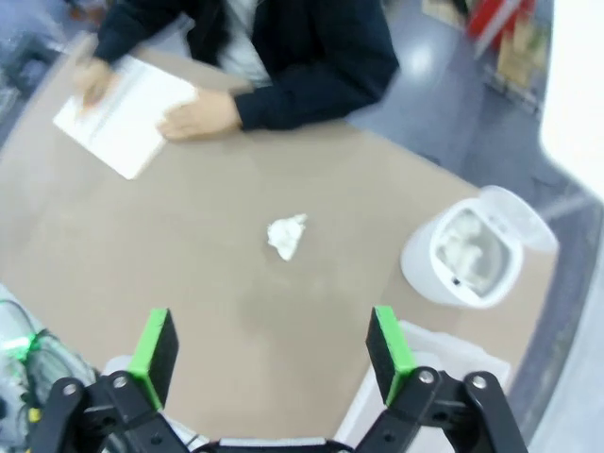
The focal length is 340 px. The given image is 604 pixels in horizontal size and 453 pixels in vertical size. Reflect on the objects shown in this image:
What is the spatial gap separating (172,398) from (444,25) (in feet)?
7.234

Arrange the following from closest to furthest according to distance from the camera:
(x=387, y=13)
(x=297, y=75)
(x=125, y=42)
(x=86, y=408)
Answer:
(x=86, y=408) → (x=297, y=75) → (x=125, y=42) → (x=387, y=13)

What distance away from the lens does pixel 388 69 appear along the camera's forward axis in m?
0.528

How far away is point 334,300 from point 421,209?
21.1 cm

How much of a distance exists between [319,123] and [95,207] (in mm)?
433

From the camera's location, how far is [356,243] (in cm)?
54.6

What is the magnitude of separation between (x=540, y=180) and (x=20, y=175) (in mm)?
2105

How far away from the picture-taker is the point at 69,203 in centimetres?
55.7

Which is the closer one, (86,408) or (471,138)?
(86,408)

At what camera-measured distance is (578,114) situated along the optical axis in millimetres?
617

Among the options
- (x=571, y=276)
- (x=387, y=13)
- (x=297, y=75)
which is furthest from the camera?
(x=387, y=13)

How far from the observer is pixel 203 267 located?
1.768 feet

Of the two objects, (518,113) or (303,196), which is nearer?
(303,196)

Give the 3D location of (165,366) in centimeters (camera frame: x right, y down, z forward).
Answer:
(-5.1, 4.9, 11.5)

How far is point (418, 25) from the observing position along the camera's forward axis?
1672 millimetres

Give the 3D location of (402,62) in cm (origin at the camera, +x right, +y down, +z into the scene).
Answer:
(53.2, -91.0, 161.7)

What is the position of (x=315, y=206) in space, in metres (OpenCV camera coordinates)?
(0.022, -0.046, 0.556)

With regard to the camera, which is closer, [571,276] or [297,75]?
[297,75]

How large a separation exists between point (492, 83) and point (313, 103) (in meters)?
1.639

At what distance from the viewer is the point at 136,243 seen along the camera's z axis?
1.788 ft

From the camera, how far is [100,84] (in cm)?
57.0

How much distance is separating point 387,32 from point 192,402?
70.4 cm

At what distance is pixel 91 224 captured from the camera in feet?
1.806
